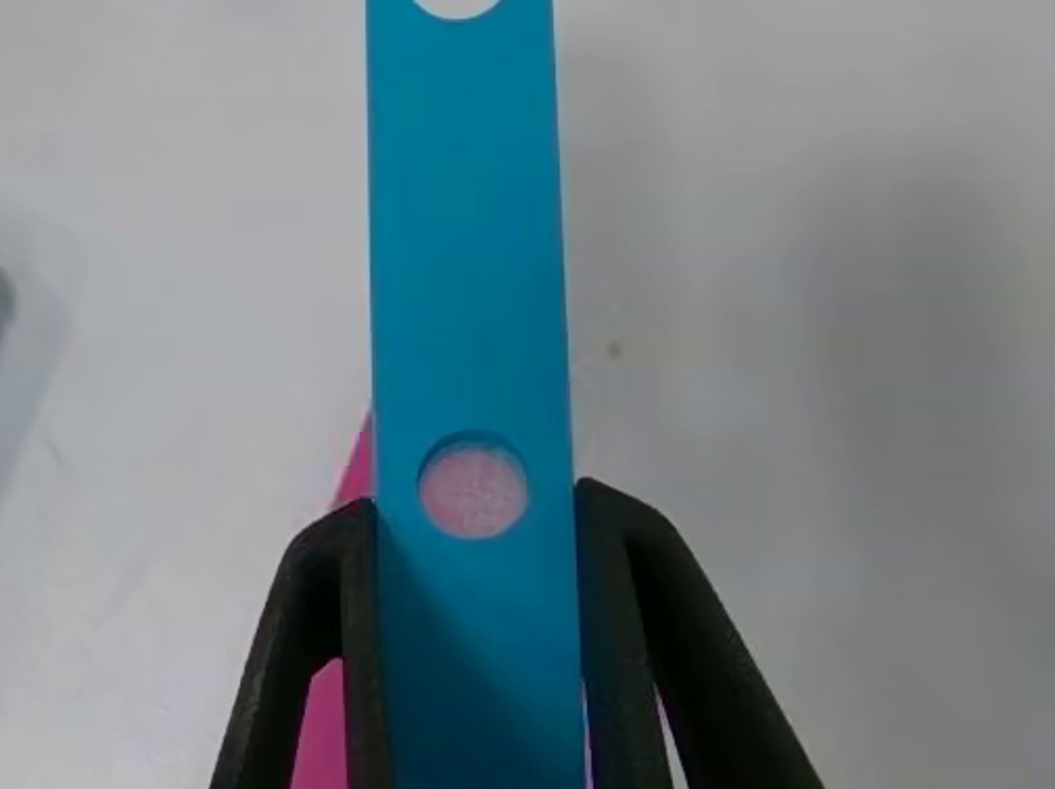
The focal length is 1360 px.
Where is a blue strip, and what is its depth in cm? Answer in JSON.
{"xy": [466, 168], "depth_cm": 12.9}
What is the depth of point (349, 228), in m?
0.195
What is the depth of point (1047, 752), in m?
0.176
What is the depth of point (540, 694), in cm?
12.4
